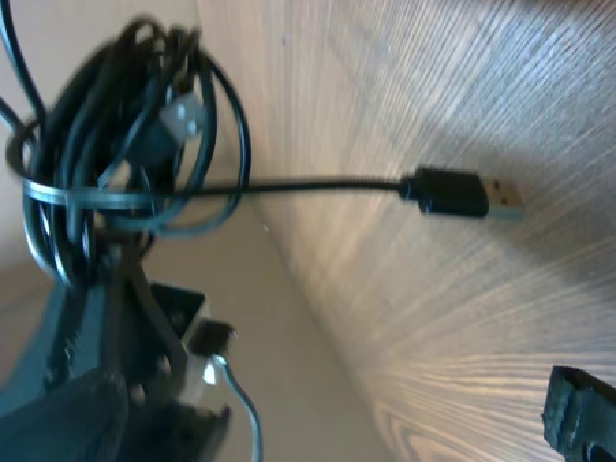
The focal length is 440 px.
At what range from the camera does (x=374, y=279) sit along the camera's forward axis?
41.0 cm

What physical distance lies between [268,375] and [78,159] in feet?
2.359

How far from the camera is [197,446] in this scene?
200mm

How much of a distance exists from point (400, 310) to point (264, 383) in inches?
19.28

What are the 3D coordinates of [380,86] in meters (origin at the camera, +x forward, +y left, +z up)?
(0.247, -0.041, 0.082)

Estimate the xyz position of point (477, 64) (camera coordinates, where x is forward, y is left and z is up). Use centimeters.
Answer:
(17.0, -6.7, 6.6)

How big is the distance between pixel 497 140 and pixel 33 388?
0.199 meters

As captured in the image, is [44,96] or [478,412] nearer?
[478,412]

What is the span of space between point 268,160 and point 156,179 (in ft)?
1.455

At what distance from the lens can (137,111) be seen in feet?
0.475

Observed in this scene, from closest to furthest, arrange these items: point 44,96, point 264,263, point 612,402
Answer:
point 612,402 < point 44,96 < point 264,263

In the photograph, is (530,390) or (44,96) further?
(44,96)

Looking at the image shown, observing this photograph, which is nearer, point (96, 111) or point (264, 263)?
point (96, 111)

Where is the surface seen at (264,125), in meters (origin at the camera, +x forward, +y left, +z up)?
(0.528, 0.051, 0.125)

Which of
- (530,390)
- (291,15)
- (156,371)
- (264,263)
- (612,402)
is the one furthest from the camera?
(264,263)

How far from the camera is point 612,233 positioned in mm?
146

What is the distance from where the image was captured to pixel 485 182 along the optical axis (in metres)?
0.184

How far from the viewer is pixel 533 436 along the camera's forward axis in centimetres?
26.5

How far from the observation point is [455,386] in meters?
0.347

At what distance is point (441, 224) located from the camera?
25.3 centimetres

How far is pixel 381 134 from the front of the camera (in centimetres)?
27.1

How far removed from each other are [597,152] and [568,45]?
0.036m

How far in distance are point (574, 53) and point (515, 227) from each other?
3.28 inches
